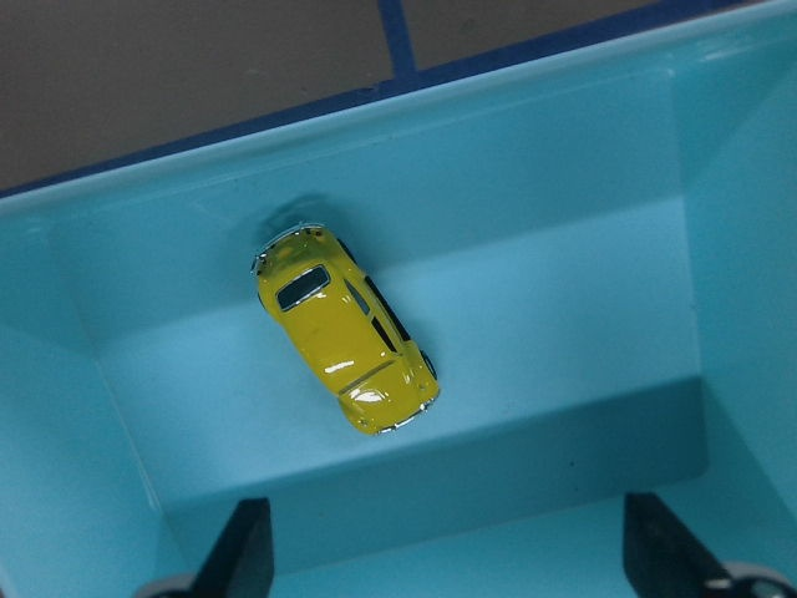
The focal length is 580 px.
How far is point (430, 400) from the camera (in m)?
0.272
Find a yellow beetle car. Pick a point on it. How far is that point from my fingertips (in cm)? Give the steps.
Where the fingertips would meet: at (444, 511), depth ≈ 16.0 cm
Yellow beetle car: at (330, 308), depth ≈ 23.9 cm
Ahead = object depth - fingertip depth = 23.9 - 16.0 = 7.9 cm
Right of the fingertips ≈ -4.2 cm
Down from the fingertips ≈ -5.5 cm
Straight-line distance = √(ahead² + right² + down²) = √(7.9² + (-4.2)² + (-5.5)²) = 10.5 cm
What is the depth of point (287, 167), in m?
0.259
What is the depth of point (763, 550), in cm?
27.9
